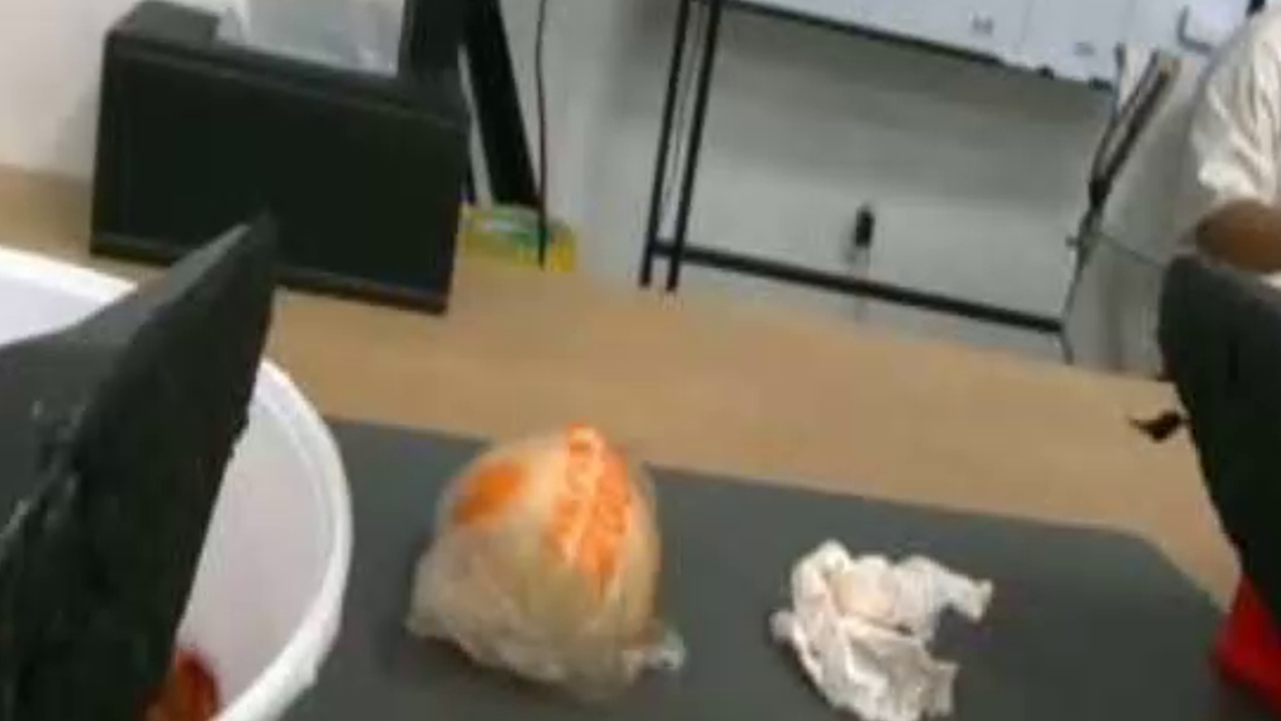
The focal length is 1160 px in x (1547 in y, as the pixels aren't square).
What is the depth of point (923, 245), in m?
3.450
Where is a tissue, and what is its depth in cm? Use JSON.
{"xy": [874, 627], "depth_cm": 43.4}
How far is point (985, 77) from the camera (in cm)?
335.5
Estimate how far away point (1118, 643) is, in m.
0.521
